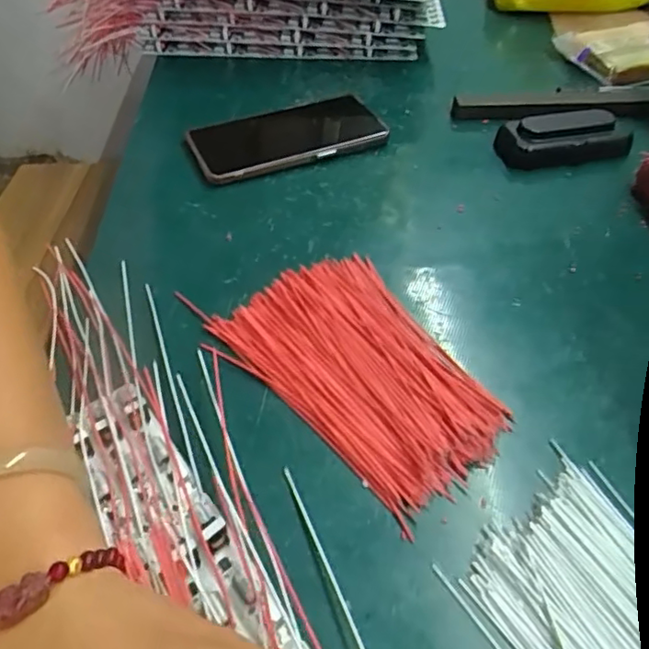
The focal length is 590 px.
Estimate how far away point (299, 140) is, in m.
0.50
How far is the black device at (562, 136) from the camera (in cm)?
49.7
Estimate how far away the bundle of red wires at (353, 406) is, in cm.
33.1
